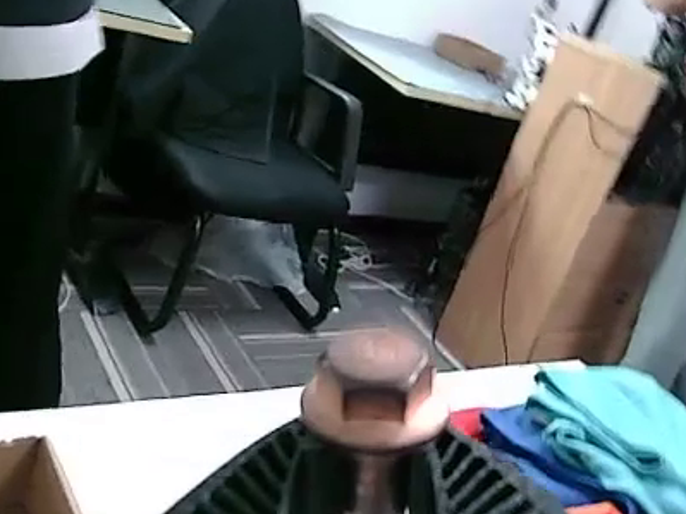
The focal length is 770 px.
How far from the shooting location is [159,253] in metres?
2.02

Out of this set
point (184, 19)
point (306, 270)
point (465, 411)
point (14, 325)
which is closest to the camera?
point (465, 411)

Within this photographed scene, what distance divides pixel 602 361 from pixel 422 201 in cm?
84.7

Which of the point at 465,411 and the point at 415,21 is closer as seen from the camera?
the point at 465,411

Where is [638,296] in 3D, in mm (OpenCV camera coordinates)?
(770, 102, 1966)

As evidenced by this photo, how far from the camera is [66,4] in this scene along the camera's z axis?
801 mm

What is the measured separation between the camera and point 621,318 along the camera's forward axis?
1.99 m

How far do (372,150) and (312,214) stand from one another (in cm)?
67.9

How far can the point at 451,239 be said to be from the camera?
86.91 inches

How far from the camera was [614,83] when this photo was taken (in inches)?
64.68

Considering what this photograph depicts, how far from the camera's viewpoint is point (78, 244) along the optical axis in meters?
1.93

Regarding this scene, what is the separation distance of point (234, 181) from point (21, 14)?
941mm

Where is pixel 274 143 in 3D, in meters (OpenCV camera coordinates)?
(-0.171, -0.284, 1.991)

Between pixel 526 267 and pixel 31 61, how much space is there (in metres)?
1.31

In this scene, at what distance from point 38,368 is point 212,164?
80.3 cm

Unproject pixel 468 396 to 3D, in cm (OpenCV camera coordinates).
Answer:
(10.7, 11.9, 65.4)

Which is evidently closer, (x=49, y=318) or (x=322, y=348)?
(x=49, y=318)

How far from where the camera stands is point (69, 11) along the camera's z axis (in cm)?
80.9

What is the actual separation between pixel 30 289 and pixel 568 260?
118.5 cm

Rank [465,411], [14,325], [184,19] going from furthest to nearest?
1. [184,19]
2. [14,325]
3. [465,411]

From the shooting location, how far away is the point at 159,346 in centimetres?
169.1

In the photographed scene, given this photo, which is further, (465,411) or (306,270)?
(306,270)

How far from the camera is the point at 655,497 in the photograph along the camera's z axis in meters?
0.50
